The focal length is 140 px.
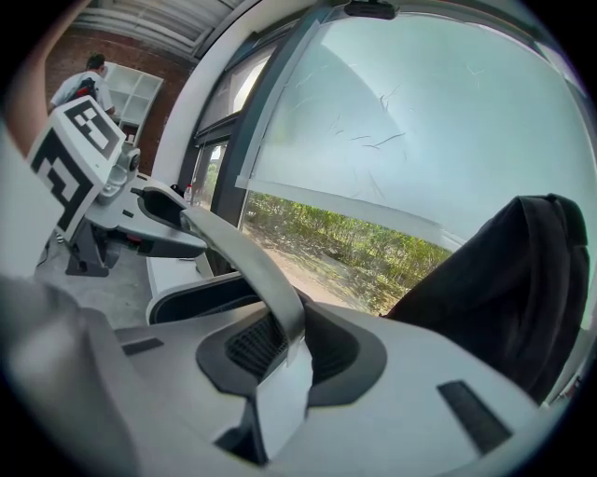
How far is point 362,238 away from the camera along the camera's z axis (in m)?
0.371

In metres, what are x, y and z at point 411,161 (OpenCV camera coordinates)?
(0.279, -0.179, 0.264)

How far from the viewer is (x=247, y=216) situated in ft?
2.051

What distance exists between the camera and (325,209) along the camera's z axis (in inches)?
15.52

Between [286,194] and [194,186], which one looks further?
[194,186]

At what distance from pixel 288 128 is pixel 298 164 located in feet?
0.605

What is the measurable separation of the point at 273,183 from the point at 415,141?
0.462 m

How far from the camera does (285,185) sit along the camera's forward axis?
46.9 cm

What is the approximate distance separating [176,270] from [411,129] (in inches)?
34.31

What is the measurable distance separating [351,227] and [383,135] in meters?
0.274

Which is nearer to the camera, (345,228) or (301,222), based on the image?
(345,228)

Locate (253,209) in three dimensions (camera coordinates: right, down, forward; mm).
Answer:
(-198, -114, 601)

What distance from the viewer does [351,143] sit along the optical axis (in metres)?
0.345

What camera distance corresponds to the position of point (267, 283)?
0.285ft

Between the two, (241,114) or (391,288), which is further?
(241,114)

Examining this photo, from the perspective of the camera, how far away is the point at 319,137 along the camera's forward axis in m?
0.398

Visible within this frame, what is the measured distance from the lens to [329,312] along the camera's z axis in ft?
0.268
